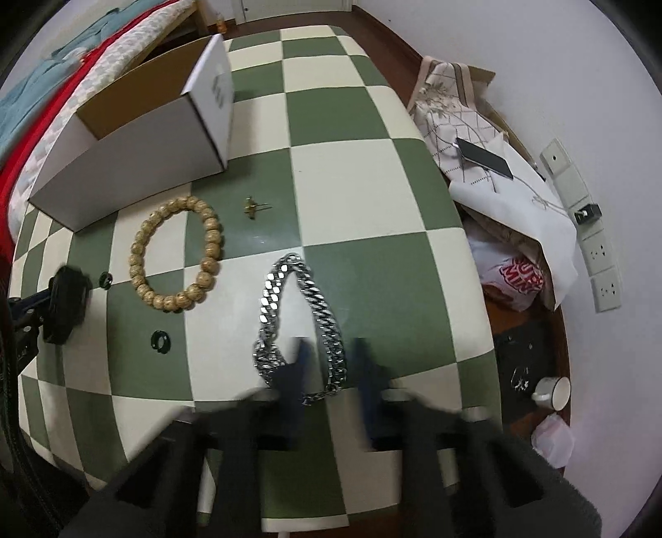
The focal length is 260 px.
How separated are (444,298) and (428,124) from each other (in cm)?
55.1

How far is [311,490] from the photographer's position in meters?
0.107

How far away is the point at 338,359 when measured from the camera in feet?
0.413

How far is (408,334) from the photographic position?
0.429ft

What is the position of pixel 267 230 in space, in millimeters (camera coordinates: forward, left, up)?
(146, 37, 30)

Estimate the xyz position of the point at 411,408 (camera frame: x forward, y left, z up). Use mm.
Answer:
(73, -27, -41)

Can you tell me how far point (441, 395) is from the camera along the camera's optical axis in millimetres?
122

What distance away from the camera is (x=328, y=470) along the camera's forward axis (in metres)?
0.111

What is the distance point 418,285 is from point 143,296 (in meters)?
0.166

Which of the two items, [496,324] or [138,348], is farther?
[496,324]

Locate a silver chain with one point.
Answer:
[327, 331]

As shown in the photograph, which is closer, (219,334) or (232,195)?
(219,334)

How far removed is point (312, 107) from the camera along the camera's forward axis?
0.578 ft

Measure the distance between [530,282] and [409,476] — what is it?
530mm

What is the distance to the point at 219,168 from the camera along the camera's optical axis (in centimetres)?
15.3

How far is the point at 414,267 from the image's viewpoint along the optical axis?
5.53 inches

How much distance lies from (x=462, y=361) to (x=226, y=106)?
0.818 ft

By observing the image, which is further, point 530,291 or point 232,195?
point 530,291
